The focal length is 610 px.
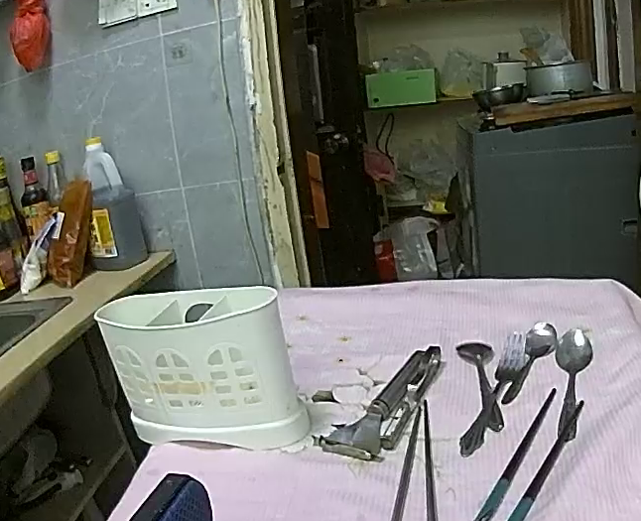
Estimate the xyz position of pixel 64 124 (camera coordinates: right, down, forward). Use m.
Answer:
(-0.540, -0.281, 1.172)

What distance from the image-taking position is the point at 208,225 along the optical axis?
1.167 metres

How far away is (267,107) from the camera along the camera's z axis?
3.557ft

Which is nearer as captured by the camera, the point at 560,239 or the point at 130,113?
the point at 130,113

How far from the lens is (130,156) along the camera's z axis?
115.9 centimetres

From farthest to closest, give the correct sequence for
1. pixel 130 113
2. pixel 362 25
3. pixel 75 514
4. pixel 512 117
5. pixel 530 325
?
pixel 362 25 → pixel 512 117 → pixel 130 113 → pixel 75 514 → pixel 530 325

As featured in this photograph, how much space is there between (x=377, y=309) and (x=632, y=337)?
30.3 centimetres

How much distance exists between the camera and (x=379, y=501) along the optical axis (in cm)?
42.3

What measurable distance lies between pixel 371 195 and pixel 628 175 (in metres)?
0.912

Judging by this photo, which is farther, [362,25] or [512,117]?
[362,25]

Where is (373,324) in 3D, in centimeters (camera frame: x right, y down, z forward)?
(6.1, 7.3, 70.5)

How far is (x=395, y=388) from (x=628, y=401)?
21.3 cm

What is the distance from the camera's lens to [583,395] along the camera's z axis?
496 millimetres

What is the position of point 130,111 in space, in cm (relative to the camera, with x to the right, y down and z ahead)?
(-37.9, -28.7, 113.0)

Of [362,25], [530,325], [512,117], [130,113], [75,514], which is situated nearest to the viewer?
[530,325]

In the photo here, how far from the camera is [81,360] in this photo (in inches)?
46.07

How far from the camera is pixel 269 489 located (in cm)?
45.8

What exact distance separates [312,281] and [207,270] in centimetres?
21.1

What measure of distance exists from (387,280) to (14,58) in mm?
1321

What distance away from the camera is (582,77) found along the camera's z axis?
4.956ft

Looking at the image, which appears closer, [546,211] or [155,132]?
[155,132]

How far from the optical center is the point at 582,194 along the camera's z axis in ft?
4.340

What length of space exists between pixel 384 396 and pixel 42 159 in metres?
1.000
